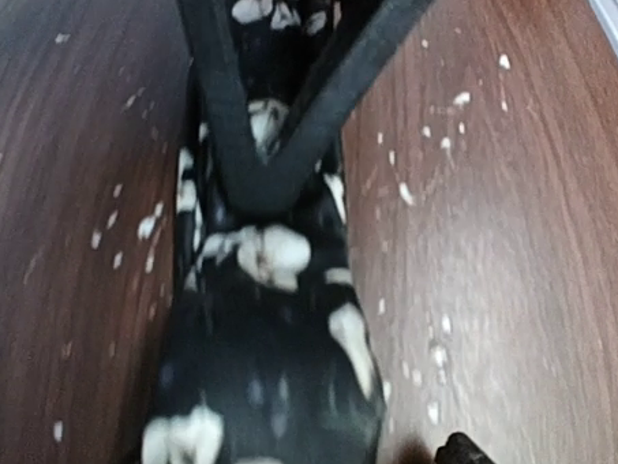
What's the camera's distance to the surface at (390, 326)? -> around 12 cm
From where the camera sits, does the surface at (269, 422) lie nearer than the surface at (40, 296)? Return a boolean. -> true
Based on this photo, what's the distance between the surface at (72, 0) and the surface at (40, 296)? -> around 14 cm
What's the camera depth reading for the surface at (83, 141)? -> around 14 cm
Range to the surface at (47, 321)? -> around 11 cm
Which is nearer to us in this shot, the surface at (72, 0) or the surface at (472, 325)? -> the surface at (472, 325)
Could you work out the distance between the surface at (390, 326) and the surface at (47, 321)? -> around 9 cm
